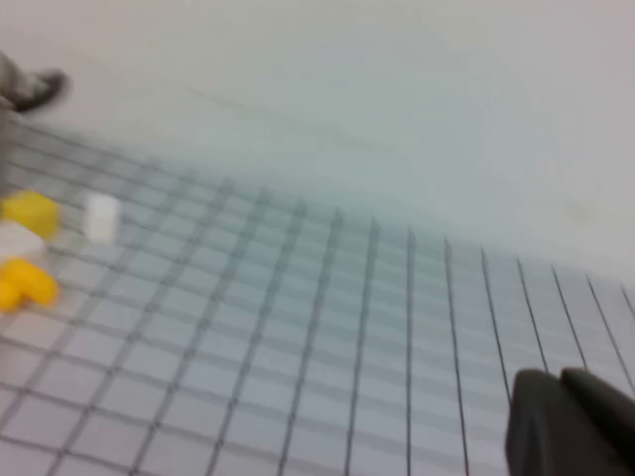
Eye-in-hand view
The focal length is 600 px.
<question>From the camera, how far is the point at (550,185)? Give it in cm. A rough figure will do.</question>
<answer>67</answer>
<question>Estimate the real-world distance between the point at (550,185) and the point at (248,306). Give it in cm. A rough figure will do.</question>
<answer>37</answer>
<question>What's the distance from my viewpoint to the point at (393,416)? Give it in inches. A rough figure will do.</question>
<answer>19</answer>
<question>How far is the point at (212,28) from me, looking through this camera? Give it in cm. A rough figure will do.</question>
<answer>62</answer>
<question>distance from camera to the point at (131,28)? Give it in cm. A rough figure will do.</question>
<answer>64</answer>
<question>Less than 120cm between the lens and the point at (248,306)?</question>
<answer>yes</answer>
